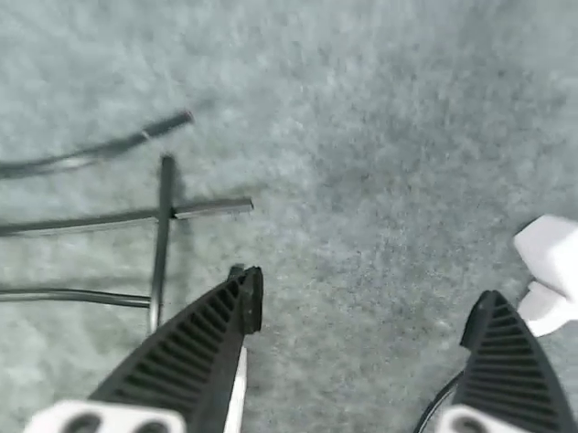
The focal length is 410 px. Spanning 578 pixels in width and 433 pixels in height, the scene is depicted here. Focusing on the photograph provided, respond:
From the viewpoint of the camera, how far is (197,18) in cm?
17.3

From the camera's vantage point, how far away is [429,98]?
0.185 m

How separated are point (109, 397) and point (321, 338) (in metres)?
0.135

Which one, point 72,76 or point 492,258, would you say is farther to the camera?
point 492,258

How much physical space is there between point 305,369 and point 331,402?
0.074ft

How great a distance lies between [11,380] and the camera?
0.630 ft

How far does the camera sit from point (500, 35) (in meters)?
0.182

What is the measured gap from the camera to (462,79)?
0.185 meters

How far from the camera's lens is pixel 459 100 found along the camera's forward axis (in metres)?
0.186

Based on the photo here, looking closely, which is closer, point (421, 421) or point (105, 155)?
point (105, 155)

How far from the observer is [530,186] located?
19.5 centimetres

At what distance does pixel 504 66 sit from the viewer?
0.606 ft

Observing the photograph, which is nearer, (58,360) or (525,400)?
(525,400)

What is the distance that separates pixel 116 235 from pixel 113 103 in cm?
5.7

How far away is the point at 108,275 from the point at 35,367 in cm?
5.6

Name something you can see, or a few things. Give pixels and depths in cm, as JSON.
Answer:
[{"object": "white socket", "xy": [553, 262], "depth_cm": 17.9}]

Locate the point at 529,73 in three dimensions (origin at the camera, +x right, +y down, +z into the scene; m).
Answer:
(0.109, -0.065, 0.186)

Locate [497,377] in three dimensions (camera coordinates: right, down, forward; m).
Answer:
(0.044, 0.034, 0.086)
